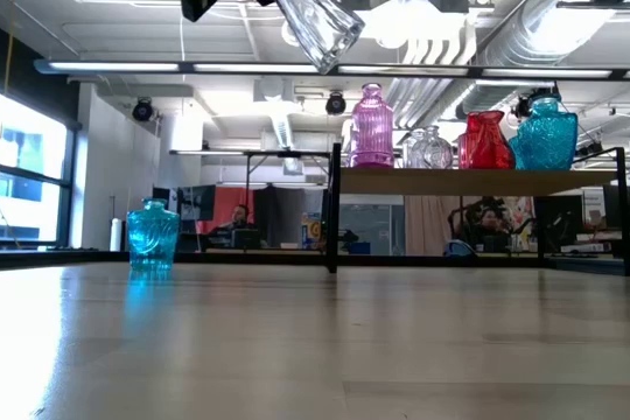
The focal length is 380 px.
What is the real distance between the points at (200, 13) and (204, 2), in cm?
1.5
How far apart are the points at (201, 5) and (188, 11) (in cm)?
2.7
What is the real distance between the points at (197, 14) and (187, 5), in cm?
2.4
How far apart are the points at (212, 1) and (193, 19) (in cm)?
3.9
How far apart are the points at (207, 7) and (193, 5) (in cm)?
3.4
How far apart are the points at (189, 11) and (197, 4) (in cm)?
2.7
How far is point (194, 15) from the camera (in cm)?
45.2
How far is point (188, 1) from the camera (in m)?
0.43
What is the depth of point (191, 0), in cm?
43.6
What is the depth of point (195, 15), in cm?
45.4
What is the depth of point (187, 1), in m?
0.44
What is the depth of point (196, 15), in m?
0.46
